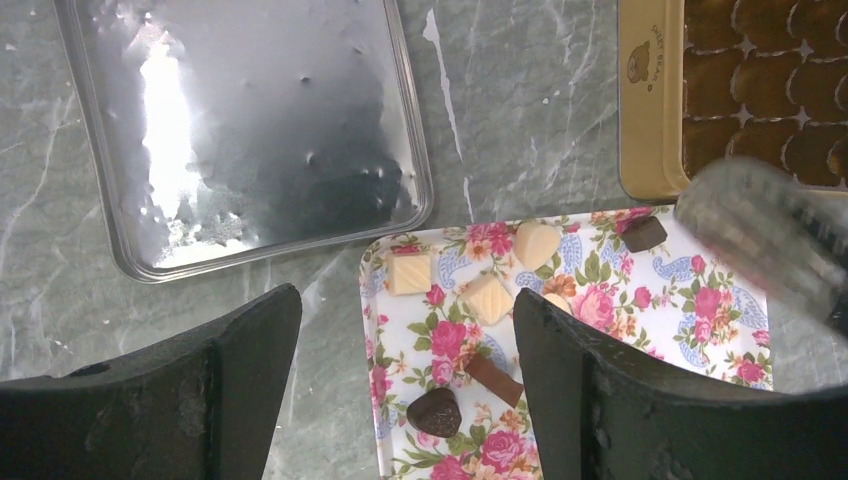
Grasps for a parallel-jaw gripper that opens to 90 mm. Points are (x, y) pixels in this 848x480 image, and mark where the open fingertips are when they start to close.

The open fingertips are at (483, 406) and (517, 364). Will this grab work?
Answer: Yes

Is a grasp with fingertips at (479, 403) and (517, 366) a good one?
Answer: Yes

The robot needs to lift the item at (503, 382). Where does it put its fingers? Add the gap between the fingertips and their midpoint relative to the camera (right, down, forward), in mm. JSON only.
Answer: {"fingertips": [[474, 399], [508, 355]], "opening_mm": 37, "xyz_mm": [45, 89, 286]}

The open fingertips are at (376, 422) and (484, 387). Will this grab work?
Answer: No

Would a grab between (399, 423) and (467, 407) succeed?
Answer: Yes

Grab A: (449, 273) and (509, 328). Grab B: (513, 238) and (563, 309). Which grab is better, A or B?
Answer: A

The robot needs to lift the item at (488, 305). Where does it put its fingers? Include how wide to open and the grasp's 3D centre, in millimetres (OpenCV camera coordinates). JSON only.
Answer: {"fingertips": [[462, 270], [504, 326]], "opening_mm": 47, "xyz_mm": [40, 37, 285]}

